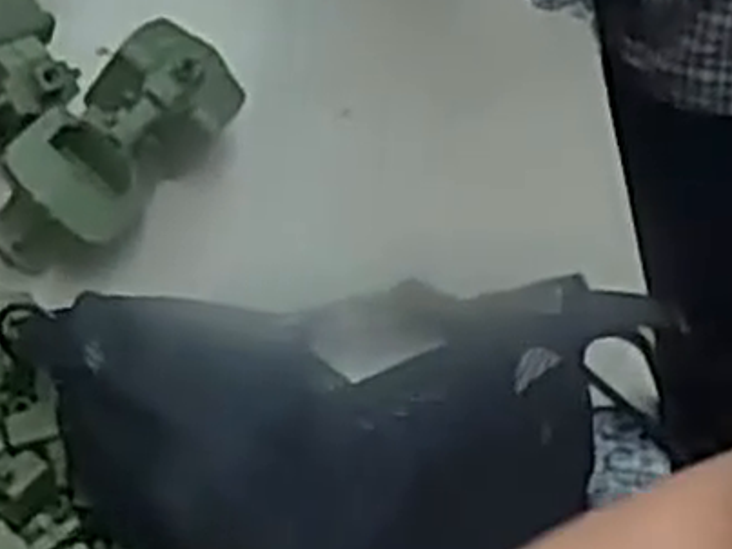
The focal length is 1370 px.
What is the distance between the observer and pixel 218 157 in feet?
2.731

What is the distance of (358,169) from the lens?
871mm

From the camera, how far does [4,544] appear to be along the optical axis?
566mm

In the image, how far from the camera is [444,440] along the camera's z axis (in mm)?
604

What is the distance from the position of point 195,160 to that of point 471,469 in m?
0.309

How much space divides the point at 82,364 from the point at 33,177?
0.536 ft

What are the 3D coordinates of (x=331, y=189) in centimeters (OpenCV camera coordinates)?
(-2.4, -5.2, 86.3)

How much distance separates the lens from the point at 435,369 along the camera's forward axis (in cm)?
63.0

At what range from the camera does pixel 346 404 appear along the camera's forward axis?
59.9 cm

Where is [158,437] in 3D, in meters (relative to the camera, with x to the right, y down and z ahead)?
(-0.086, 0.067, 0.559)

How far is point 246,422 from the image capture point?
57.6 cm

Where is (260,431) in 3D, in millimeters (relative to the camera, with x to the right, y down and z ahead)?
(-45, 66, 575)

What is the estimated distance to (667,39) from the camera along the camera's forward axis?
3.636 ft

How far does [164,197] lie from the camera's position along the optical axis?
826 millimetres
